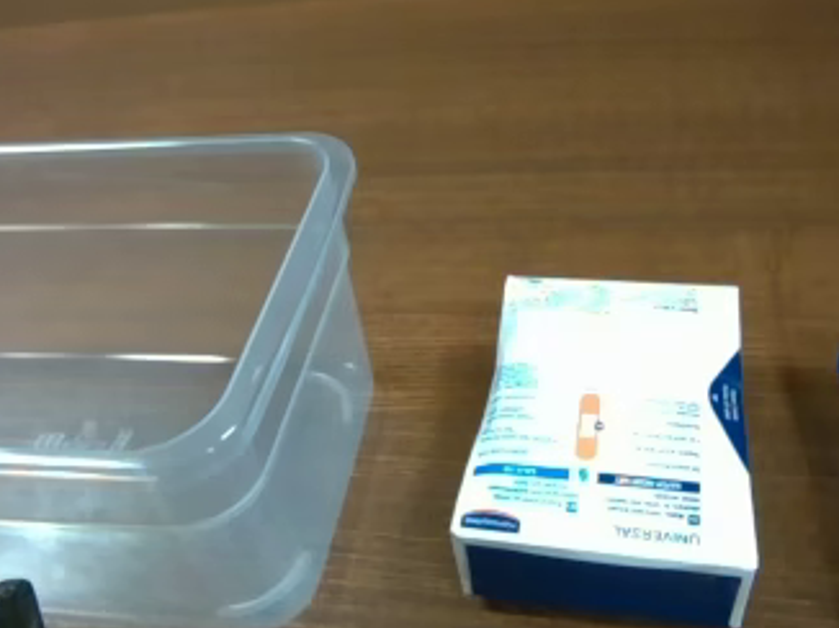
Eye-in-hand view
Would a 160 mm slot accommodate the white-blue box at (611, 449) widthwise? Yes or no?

yes

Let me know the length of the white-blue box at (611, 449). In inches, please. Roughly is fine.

4 in

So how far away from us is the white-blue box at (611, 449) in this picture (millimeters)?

235 mm

